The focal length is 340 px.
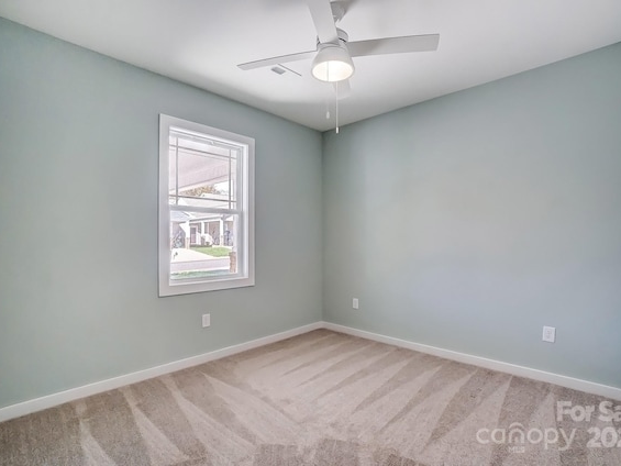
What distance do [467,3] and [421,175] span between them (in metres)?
1.67

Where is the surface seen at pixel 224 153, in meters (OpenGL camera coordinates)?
(-0.89, 0.83, -3.52)

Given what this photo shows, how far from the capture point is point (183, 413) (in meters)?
2.29

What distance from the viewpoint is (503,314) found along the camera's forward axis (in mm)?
2925

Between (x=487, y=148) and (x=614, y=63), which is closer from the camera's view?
(x=614, y=63)

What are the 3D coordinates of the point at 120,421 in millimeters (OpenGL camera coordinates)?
(-1219, -1211, -2200)

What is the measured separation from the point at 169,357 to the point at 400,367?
2.06 meters

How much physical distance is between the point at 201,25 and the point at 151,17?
306mm

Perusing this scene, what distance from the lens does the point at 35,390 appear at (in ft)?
7.69

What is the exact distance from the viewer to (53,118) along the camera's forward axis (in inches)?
95.1

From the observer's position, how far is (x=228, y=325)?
3.42 m

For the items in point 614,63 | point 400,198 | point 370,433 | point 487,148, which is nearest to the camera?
point 370,433

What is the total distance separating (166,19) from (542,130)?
115 inches

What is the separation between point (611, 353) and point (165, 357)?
3518mm

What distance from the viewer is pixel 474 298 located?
3107mm

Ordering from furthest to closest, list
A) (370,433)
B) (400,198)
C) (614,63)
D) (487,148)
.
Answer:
1. (400,198)
2. (487,148)
3. (614,63)
4. (370,433)

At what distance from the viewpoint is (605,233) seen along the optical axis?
2.44 metres

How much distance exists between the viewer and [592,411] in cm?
224

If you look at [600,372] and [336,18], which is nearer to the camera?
[336,18]

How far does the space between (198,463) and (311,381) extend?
1.15 m

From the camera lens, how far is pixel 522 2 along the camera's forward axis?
1.99m

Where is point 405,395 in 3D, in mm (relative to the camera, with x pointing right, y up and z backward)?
(709, -1211, -2504)

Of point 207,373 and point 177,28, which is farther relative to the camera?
point 207,373
